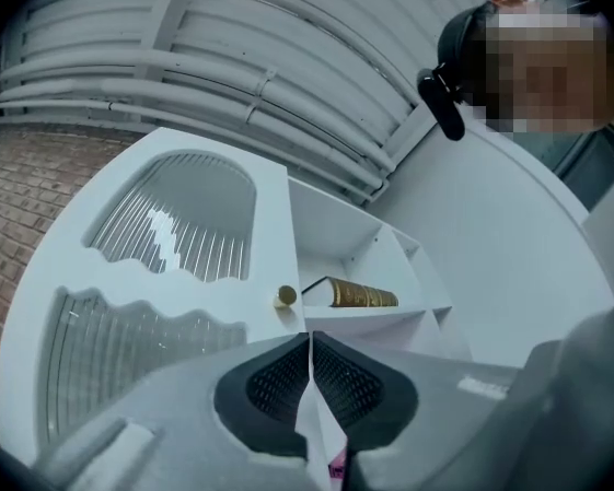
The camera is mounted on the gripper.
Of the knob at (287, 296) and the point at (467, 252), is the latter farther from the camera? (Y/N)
Y
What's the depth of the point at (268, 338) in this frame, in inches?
5.4 in
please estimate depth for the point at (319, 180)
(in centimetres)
126.2 cm
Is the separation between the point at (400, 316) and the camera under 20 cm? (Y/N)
N
